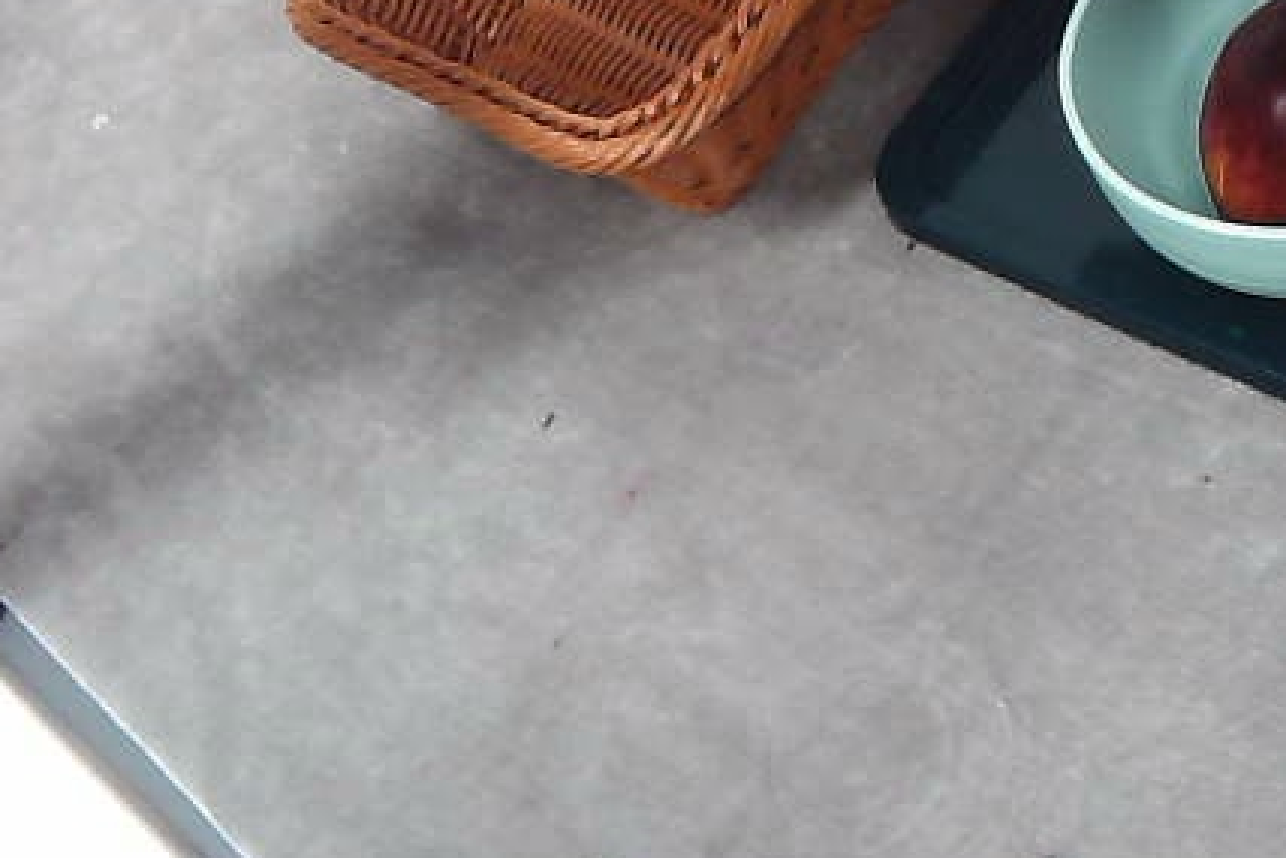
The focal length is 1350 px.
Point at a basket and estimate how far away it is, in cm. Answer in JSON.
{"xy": [630, 31], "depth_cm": 46.9}
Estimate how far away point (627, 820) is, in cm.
34.9
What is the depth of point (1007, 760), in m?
0.32
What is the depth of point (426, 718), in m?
0.38
